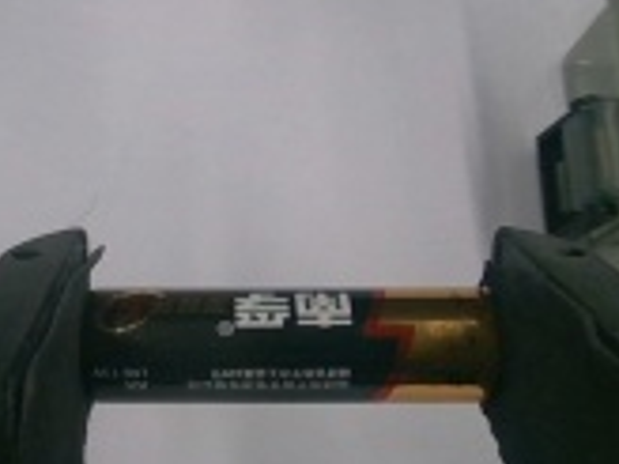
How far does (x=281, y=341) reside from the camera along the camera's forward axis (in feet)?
0.30

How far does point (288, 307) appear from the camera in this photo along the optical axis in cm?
9.2

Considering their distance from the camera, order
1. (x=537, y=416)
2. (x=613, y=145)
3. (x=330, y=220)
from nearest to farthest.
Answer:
(x=537, y=416) < (x=613, y=145) < (x=330, y=220)

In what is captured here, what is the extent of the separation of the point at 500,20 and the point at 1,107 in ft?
0.42

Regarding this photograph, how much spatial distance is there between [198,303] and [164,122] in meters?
0.11

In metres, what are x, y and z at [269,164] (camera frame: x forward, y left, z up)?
(0.198, 0.010, 0.016)

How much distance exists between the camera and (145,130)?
0.20 meters

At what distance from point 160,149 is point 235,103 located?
0.02m

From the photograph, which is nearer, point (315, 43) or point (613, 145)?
point (613, 145)

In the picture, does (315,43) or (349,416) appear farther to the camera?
(315,43)

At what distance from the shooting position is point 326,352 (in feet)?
0.30

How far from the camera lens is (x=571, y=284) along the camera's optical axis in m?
0.09

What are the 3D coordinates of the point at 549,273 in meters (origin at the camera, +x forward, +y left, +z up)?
(0.087, -0.024, -0.004)

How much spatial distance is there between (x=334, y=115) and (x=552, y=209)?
5.6 centimetres

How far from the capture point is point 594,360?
0.08 m

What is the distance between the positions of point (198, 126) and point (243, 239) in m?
0.03

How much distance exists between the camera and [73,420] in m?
0.08

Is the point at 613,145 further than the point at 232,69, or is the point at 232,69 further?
the point at 232,69

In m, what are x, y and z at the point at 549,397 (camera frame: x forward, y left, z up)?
(0.086, -0.024, -0.017)

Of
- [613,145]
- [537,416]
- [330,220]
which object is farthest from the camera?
[330,220]

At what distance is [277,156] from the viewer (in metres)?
0.20

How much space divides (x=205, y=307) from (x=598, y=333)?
4.0 centimetres

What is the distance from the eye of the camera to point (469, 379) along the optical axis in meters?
0.10
